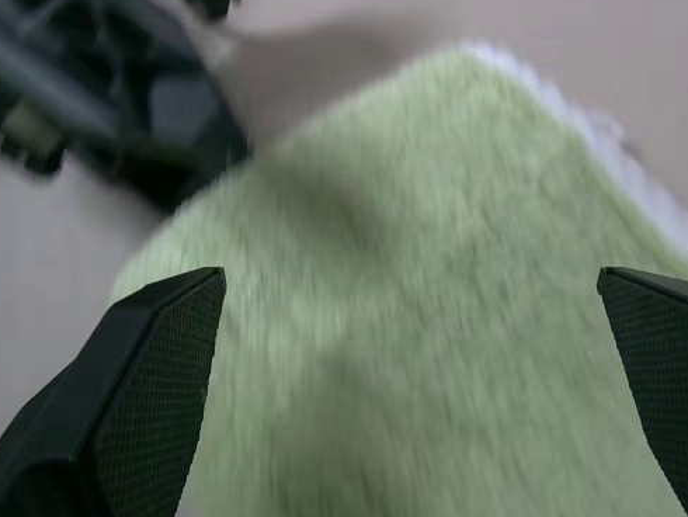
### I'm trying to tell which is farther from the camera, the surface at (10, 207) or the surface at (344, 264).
surface at (10, 207)

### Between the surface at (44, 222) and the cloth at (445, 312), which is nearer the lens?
cloth at (445, 312)

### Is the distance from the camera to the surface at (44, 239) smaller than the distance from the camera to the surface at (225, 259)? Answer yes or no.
No

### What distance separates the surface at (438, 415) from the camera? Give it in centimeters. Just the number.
11.9

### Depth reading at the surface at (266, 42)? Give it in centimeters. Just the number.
20.8

